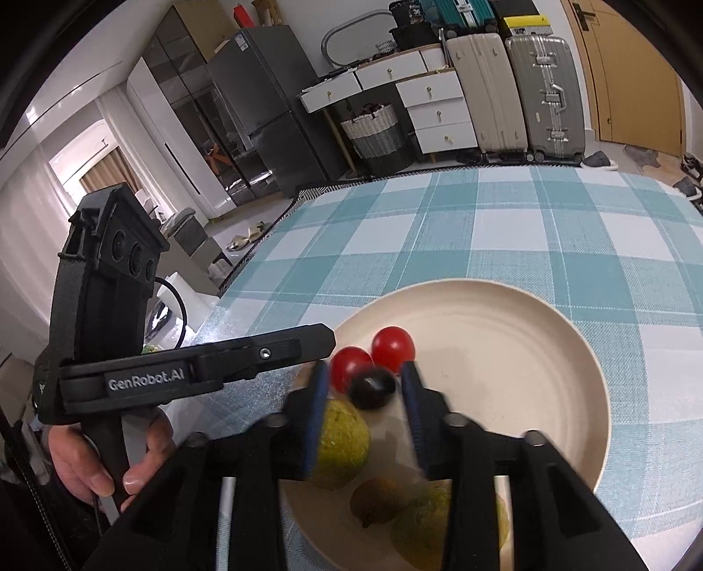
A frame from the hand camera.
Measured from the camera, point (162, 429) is 0.1m away.
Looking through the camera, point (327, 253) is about 0.3m away.
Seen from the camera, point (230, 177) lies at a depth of 2.7m.
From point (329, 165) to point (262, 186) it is 1.1m.
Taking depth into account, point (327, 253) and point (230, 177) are 3.1m apart.
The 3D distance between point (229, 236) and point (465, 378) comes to 2.7m.
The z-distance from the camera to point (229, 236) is 2.4m.
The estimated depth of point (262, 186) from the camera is 2.6m.
